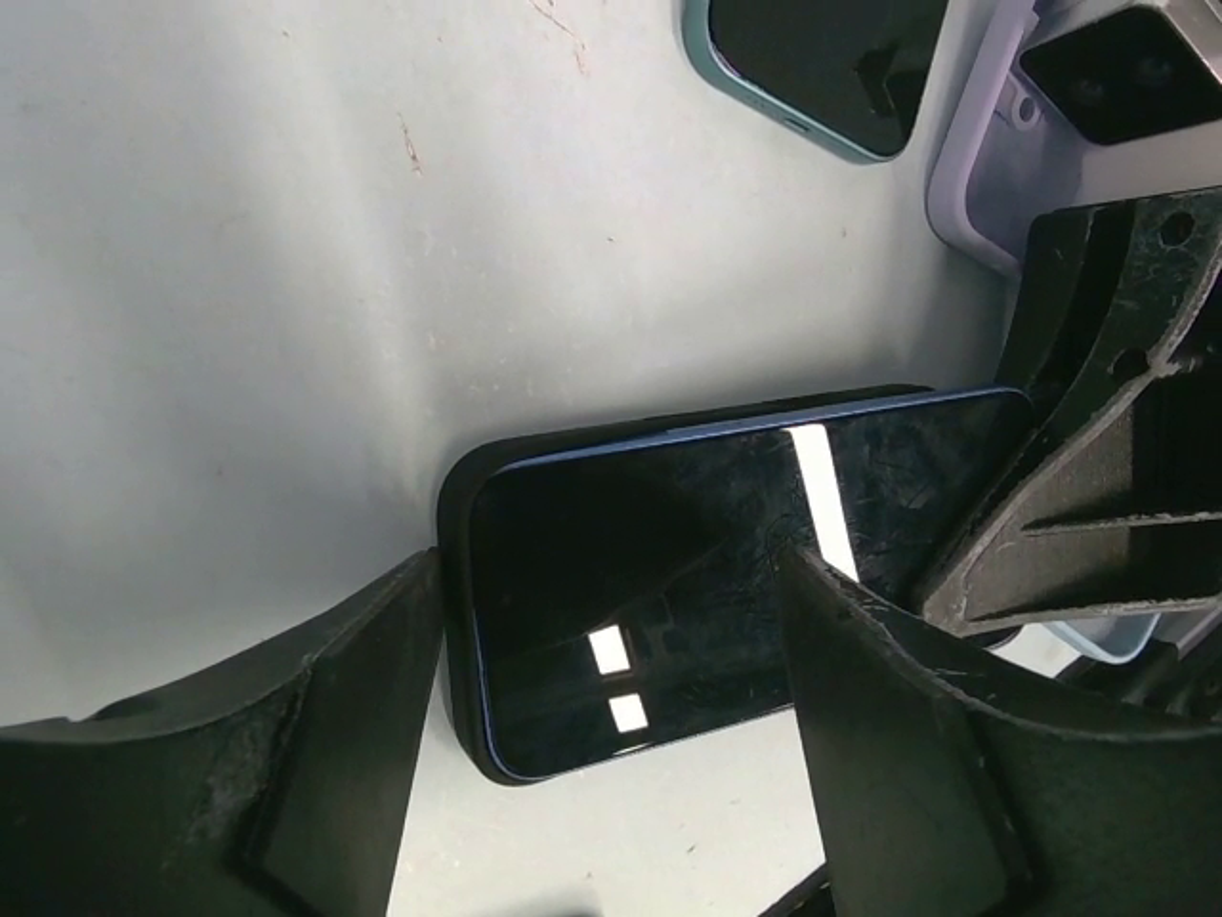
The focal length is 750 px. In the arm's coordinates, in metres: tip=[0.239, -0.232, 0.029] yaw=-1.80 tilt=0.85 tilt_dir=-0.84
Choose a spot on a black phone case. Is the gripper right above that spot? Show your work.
Black phone case: pixel (482, 463)
Spot straight below the gripper: (595, 546)
Error right in the picture ~ -0.020 m
Error up in the picture ~ 0.018 m
Picture right, in the arm's axes = (cos(yaw), sin(yaw)) = (cos(-1.80), sin(-1.80)) = (-0.227, -0.974)
Picture up, in the arm's axes = (-sin(yaw), cos(yaw)) = (0.974, -0.227)
Move = error right * picture right + error up * picture up = -0.020 * (-0.227, -0.974) + 0.018 * (0.974, -0.227) = (0.022, 0.015) m
Target = tip + move = (0.239, -0.232) + (0.022, 0.015) = (0.261, -0.217) m
Length of the move = sqrt(0.022**2 + 0.015**2) = 0.027 m
Lined up (within 0.02 m)? 0.027 >= 0.02, so no
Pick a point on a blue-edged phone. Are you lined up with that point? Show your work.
Blue-edged phone: pixel (833, 67)
Spot straight below the gripper: (595, 546)
Error right in the picture ~ 0.072 m
Error up in the picture ~ 0.102 m
Picture right, in the arm's axes = (cos(yaw), sin(yaw)) = (cos(-1.80), sin(-1.80)) = (-0.227, -0.974)
Picture up, in the arm's axes = (-sin(yaw), cos(yaw)) = (0.974, -0.227)
Move = error right * picture right + error up * picture up = 0.072 * (-0.227, -0.974) + 0.102 * (0.974, -0.227) = (0.083, -0.093) m
Target = tip + move = (0.239, -0.232) + (0.083, -0.093) = (0.322, -0.325) m
Length of the move = sqrt(0.083**2 + (-0.093)**2) = 0.125 m
Lined up (within 0.02 m)? 0.125 >= 0.02, so no
